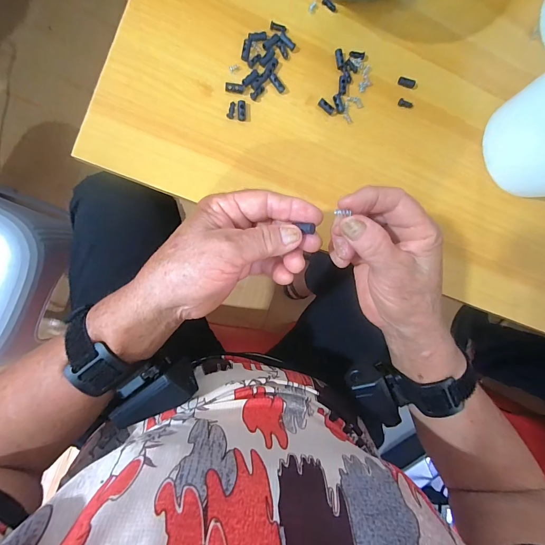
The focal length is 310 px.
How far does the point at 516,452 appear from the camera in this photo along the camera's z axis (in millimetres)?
261

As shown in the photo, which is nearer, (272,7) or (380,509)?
(380,509)

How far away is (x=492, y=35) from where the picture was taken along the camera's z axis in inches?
13.78

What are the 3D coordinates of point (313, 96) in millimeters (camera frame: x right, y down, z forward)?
(43, -184, 320)

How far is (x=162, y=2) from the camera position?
28.8 centimetres

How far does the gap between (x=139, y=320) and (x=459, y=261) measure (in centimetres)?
35.4

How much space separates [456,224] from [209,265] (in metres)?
0.31

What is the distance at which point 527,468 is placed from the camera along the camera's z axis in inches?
10.21

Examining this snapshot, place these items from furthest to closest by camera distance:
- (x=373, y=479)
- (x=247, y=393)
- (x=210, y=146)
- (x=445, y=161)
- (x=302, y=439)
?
(x=445, y=161)
(x=210, y=146)
(x=247, y=393)
(x=302, y=439)
(x=373, y=479)

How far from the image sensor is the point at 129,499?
0.526ft

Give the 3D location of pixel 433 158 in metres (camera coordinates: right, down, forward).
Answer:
(0.179, -0.127, 0.340)

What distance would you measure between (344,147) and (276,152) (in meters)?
0.08

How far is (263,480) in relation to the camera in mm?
182

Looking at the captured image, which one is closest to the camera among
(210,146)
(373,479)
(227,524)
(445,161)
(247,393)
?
(227,524)

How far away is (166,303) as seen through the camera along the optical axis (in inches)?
7.87

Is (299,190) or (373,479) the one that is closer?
(373,479)

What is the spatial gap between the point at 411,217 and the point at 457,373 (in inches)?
5.27

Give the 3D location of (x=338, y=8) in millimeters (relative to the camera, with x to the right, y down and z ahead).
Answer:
(70, -281, 326)

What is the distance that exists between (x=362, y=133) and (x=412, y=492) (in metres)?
0.32

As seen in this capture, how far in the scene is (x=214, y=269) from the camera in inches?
7.61

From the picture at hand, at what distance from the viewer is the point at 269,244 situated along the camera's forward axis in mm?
206

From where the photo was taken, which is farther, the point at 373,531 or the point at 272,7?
the point at 272,7

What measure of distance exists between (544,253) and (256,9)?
17.19 inches
